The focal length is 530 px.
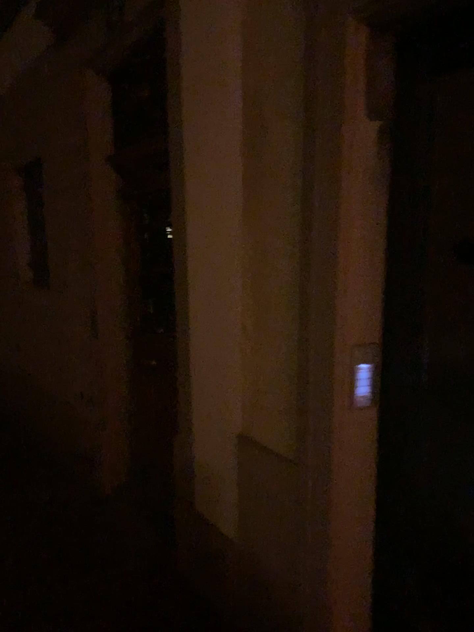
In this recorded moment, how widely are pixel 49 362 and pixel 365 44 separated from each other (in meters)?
3.47

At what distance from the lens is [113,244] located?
315 cm

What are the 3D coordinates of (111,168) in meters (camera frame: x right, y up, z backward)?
(-0.73, 0.82, -3.08)

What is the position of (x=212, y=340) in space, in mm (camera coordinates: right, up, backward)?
(-95, -127, -2123)

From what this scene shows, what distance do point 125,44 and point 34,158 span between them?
5.62ft

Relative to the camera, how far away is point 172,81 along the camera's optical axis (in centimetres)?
218

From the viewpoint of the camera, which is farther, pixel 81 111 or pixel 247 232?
pixel 81 111

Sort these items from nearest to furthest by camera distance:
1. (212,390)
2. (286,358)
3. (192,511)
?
(286,358), (212,390), (192,511)

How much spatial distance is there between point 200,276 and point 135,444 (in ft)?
5.31

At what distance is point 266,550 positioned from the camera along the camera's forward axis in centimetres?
192

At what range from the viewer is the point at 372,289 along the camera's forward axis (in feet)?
5.25

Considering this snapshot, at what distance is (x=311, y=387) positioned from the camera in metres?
1.65

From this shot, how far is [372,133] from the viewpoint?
1510 millimetres

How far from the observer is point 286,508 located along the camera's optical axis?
180 cm

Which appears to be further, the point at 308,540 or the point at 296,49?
the point at 308,540

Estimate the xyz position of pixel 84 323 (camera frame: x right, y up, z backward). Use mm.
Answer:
(-997, -94, -3463)

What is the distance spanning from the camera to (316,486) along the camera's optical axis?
1668 mm

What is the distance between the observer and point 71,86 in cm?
323

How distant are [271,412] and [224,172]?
0.89 meters

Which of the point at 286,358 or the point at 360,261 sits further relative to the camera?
the point at 286,358

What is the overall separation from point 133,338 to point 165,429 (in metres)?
0.60

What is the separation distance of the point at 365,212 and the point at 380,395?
0.56 m

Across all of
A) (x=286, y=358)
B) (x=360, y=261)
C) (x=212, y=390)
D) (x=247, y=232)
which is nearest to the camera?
(x=360, y=261)
